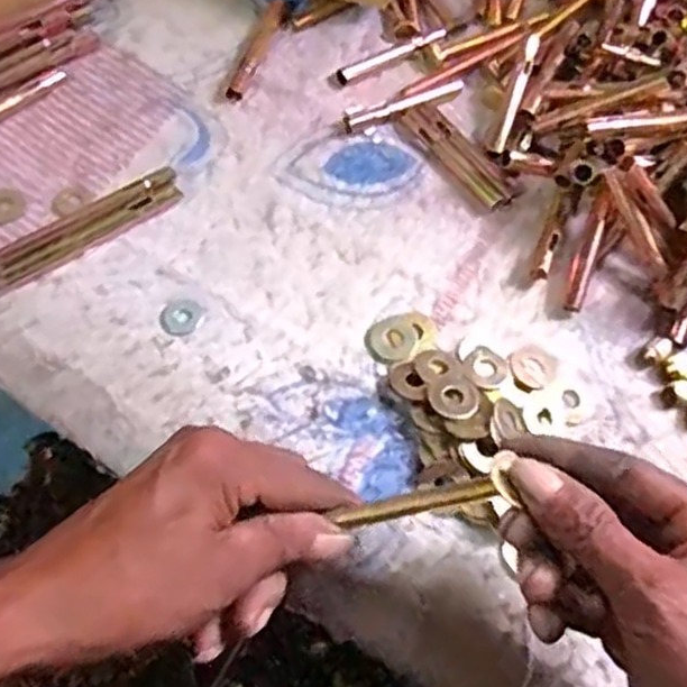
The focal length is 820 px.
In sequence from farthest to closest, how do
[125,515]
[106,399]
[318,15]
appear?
[318,15] → [106,399] → [125,515]

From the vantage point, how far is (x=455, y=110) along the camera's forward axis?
51.0 centimetres

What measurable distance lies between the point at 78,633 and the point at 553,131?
375 millimetres

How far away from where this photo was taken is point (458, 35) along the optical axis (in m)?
0.527

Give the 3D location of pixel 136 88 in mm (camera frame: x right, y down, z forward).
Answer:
(-129, -159, 488)

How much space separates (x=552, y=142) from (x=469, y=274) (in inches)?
4.58

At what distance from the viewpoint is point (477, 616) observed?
385 millimetres

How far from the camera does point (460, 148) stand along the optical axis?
48.7cm

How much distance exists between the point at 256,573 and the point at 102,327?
0.159 m

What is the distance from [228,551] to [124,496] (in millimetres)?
44

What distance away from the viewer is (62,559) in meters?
0.310

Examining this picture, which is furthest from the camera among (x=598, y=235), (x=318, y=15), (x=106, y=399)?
(x=318, y=15)

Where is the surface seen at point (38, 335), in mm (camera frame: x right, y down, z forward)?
(-155, -6, 422)

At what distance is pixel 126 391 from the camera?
1.357ft

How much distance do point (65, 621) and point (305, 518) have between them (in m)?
0.100

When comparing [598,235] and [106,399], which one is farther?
[598,235]

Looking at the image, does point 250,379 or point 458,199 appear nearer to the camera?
point 250,379

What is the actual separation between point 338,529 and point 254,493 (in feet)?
0.157

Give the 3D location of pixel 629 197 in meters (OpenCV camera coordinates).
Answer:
(0.161, -0.084, 0.452)

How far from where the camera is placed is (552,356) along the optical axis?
1.459 ft

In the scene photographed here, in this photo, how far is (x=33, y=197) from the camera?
450 mm

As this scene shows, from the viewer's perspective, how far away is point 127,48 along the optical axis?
492mm

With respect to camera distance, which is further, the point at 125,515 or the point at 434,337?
the point at 434,337
